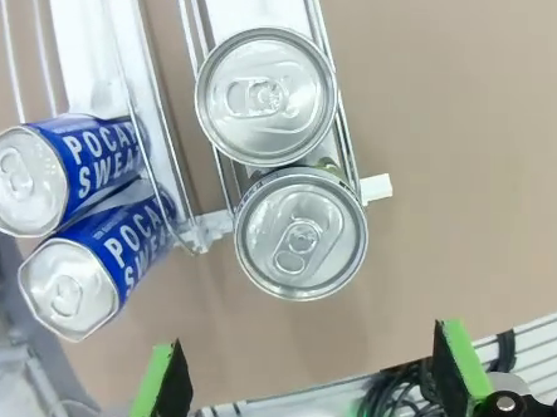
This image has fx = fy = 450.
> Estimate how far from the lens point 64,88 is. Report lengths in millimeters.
311 millimeters.
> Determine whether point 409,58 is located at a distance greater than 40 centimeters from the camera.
No.
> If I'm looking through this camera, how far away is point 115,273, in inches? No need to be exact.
8 inches.
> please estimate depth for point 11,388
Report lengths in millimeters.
1330 millimeters.
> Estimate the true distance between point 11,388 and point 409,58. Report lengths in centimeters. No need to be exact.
164 centimeters.
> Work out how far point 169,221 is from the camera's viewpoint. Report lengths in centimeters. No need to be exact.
31 centimeters.
